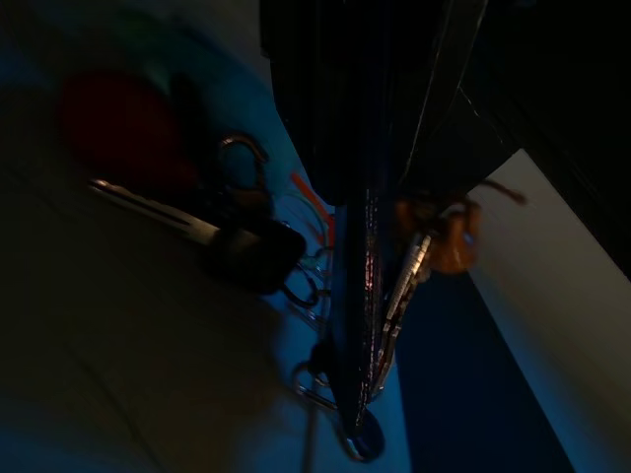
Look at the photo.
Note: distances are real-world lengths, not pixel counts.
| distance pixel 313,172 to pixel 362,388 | 4.5 centimetres |
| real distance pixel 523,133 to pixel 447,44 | 89.3 centimetres |
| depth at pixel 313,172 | 8.3 centimetres |
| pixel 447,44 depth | 6.1 centimetres |
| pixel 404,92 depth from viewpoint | 6.6 centimetres |
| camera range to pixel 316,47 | 6.5 centimetres |
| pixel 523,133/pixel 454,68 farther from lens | pixel 523,133 |
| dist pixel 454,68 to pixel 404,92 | 0.9 centimetres |
